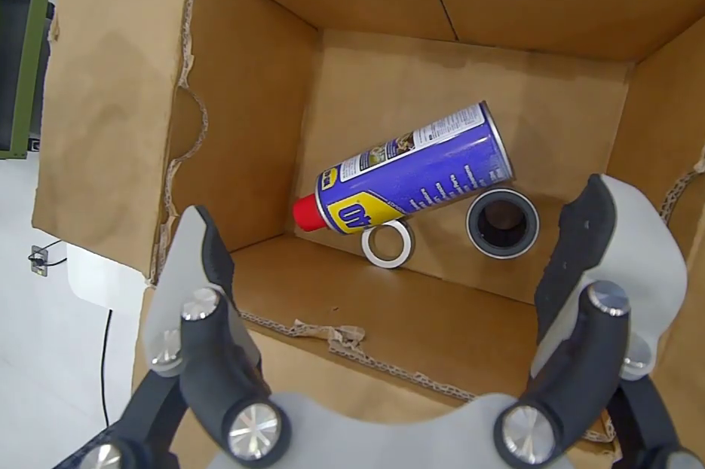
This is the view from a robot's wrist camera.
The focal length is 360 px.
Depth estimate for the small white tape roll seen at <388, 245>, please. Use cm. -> The camera is 35.6 cm from the small white tape roll seen at <388, 245>.
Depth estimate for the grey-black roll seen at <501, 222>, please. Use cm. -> The camera is 28.3 cm from the grey-black roll seen at <501, 222>.
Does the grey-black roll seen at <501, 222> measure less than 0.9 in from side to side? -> No.
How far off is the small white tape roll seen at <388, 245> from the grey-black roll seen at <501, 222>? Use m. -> My estimate is 0.120 m.
